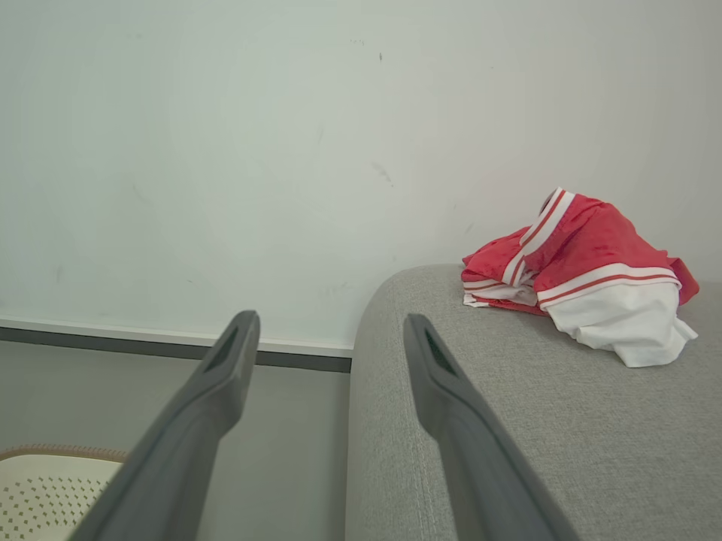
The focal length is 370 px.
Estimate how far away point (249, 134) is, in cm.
59.5
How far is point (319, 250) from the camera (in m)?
0.687
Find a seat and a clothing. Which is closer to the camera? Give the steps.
Seat: at (532, 421), depth ≈ 26.6 cm
Clothing: at (577, 263), depth ≈ 31.9 cm
Comparison: 26.6 < 31.9
Closer to the camera: seat
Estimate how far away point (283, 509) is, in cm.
55.7
